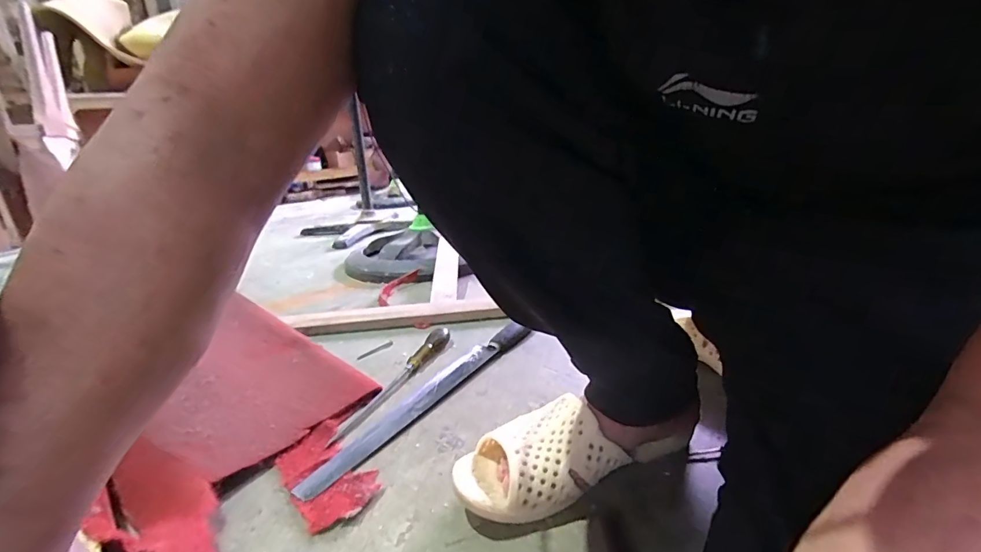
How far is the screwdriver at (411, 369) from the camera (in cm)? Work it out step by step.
Edge pixels: (328, 447), (447, 329)
Physical size across the view ~ 24.4 cm
Size in the image = sqrt((447 - 328)**2 + (447 - 329)**2) = 168 px
Focal length ~ 450 px
Distance from the camera = focal length * physical size / size in the image = 450 * 24.4 / 168 = 65.4 cm
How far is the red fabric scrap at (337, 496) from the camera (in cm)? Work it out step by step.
Edge pixels: (306, 435), (353, 517)
Physical size across the view ~ 10.2 cm
Size in the image = sqrt((353 - 306)**2 + (517 - 435)**2) = 95 px
Distance from the camera = focal length * physical size / size in the image = 450 * 10.2 / 95 = 48.3 cm
